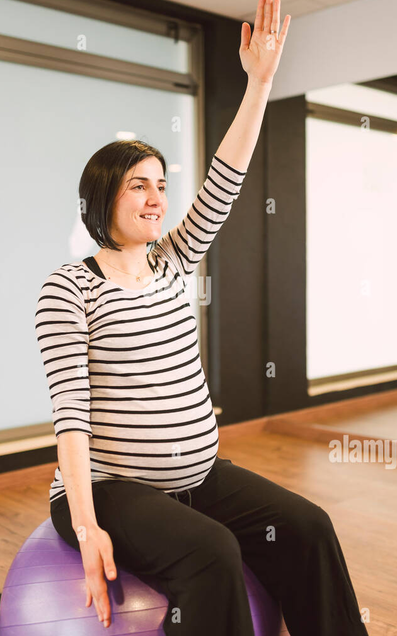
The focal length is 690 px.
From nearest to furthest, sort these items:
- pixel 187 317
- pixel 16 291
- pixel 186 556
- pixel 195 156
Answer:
1. pixel 186 556
2. pixel 187 317
3. pixel 16 291
4. pixel 195 156

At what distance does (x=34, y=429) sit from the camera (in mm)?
3489

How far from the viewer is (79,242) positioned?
3632 mm

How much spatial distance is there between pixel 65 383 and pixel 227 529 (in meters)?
0.42

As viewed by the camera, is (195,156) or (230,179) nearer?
(230,179)

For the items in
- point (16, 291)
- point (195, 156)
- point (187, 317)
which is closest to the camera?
point (187, 317)

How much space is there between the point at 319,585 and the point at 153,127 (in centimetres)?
311

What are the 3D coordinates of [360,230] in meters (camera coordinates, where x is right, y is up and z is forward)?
(0.98, 0.53, 4.19)

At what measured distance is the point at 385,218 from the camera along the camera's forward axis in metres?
4.03

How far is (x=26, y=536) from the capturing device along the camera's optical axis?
2.71 metres

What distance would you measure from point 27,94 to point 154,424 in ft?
8.09

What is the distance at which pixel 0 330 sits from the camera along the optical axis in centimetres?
334

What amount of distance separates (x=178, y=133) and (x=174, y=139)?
0.17 ft

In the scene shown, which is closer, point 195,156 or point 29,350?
point 29,350

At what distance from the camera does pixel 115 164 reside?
61.0 inches

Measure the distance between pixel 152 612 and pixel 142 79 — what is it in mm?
3182

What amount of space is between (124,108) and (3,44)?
2.56ft

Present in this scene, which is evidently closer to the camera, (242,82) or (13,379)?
(13,379)

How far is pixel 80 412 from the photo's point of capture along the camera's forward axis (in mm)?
1363

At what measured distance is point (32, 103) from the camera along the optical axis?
11.1ft

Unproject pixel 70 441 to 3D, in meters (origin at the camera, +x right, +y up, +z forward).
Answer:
(-0.25, -0.24, 1.34)

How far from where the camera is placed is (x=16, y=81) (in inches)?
131

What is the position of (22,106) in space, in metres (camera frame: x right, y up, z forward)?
(-0.86, 1.04, 3.36)
